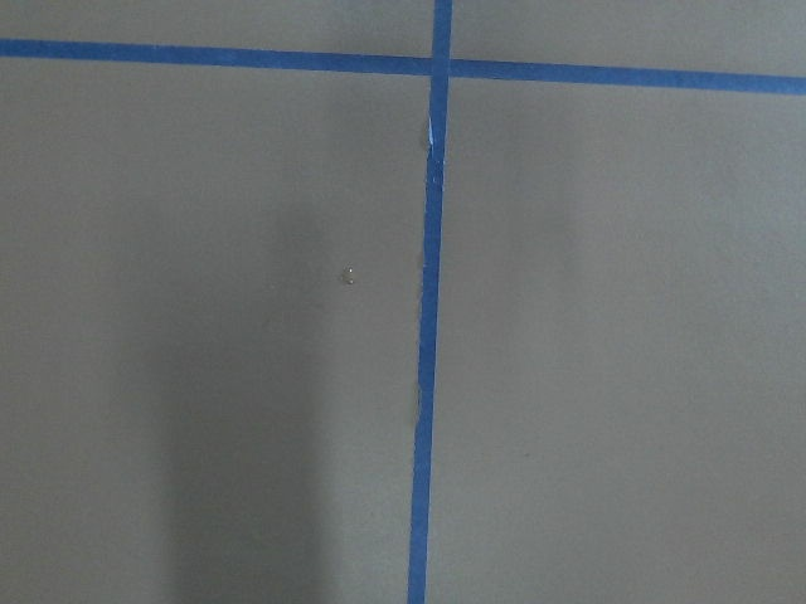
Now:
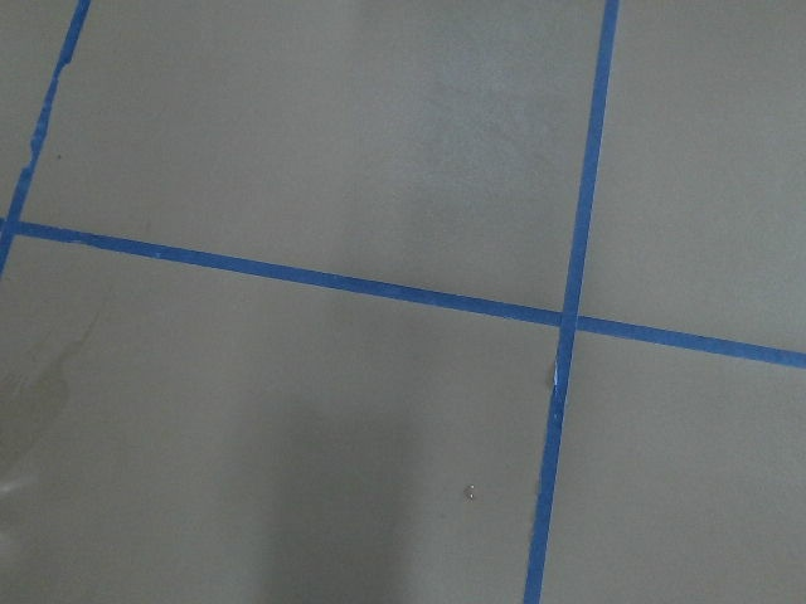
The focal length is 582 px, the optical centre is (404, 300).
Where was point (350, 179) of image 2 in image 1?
out of view
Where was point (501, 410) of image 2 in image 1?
[372, 182]
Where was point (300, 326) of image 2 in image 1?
[121, 114]
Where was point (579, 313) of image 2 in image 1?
[451, 57]
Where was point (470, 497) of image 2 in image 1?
[348, 282]
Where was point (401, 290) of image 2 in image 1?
[236, 54]
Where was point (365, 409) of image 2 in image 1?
[216, 201]
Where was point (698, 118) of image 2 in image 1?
out of view
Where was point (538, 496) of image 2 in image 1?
[423, 270]
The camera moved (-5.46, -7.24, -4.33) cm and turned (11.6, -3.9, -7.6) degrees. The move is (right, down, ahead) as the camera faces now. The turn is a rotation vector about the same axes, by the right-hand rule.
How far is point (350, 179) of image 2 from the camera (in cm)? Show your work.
Same point in image 1: out of view, so can't triangulate
Depth by eye ≈ 41.5 cm
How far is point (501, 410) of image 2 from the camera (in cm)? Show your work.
Same point in image 1: (372, 182)
Lens distortion: small
With the camera's turn undone = (372, 182) rotated by (-11.6, 3.9, 7.6) degrees = (420, 301)
Shift in y = 301 − 410 = -109 px
Pixels from centre = 301 − 300 = 1 px
Depth = (focal length × move down − pixels from centre × move ahead) ÷ shift = (582 × (-7.24) − 1 × (-4.33)) ÷ (-109) = (-4213.68 − (-4.33)) ÷ (-109) = -4209.35 ÷ (-109) = 38.6 cm
